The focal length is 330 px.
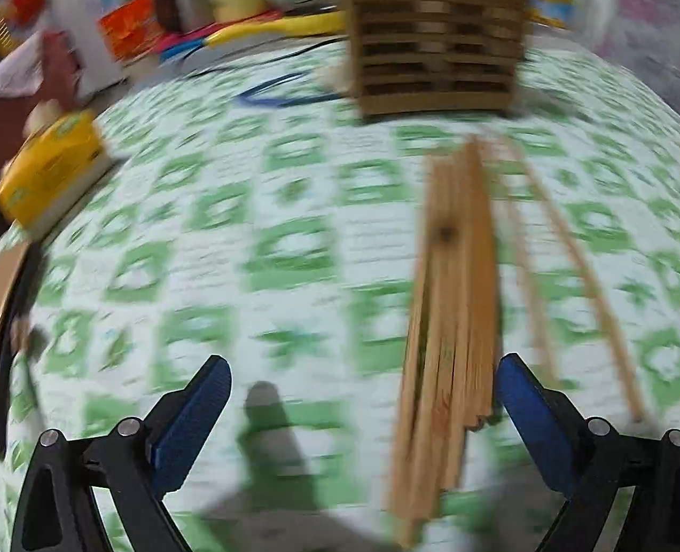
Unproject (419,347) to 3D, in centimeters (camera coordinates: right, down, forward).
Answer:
(3.2, 3.0, 13.0)

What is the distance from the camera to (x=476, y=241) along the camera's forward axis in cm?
15.6

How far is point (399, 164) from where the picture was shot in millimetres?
201

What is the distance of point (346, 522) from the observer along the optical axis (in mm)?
92

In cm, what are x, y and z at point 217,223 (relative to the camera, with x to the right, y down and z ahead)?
(-7.3, -3.0, 18.2)

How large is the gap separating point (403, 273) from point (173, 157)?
0.695 ft

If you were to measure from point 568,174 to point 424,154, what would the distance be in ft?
0.351

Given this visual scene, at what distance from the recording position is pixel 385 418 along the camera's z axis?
0.115 meters

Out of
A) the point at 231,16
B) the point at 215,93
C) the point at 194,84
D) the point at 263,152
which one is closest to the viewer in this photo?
the point at 263,152

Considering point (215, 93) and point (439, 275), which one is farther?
point (215, 93)

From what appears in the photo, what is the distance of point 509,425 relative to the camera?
4.14 inches

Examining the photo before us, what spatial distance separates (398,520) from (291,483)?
0.133ft

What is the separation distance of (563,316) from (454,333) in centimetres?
5.8

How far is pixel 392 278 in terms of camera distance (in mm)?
151

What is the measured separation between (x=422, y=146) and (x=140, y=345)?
0.701 ft

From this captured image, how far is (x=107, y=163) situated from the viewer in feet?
0.799

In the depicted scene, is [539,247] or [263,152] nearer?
[539,247]

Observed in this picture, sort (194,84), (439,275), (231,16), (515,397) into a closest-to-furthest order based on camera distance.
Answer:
(515,397)
(439,275)
(194,84)
(231,16)

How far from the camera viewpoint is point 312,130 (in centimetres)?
23.4

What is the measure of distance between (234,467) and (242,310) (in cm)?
7.1

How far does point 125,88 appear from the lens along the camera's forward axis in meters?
1.623

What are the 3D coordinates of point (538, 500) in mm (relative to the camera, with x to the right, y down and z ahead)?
(72, 85, 84)

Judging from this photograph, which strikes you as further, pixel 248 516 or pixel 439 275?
pixel 439 275
